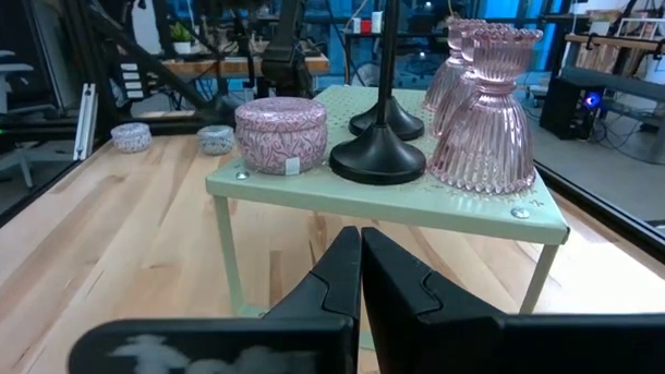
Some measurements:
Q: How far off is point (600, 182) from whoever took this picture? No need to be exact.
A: 239 cm from the camera.
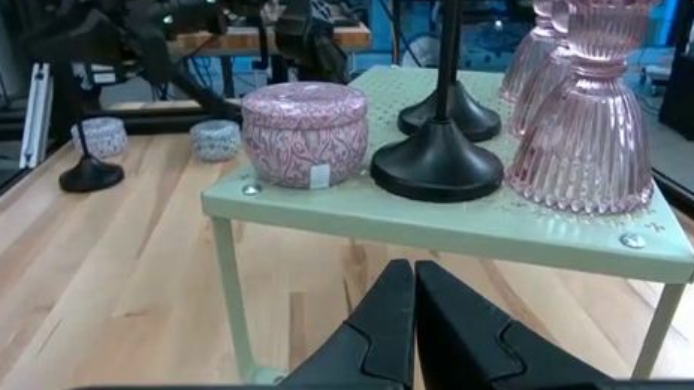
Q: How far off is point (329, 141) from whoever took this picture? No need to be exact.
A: 23 cm from the camera.
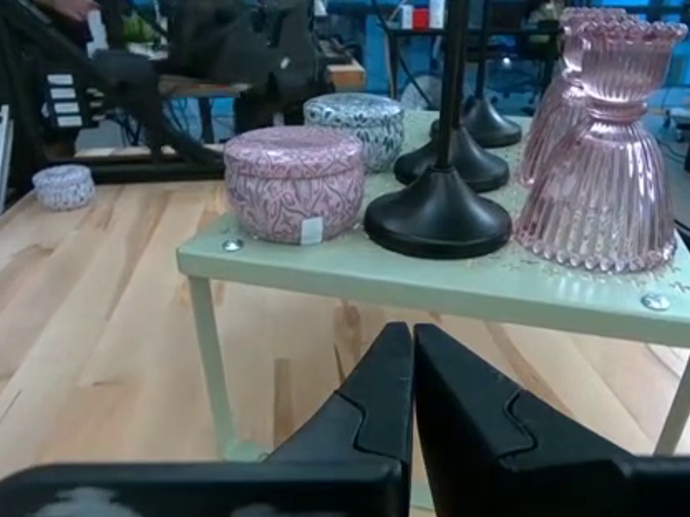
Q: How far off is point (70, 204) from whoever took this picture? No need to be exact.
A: 65 cm from the camera.
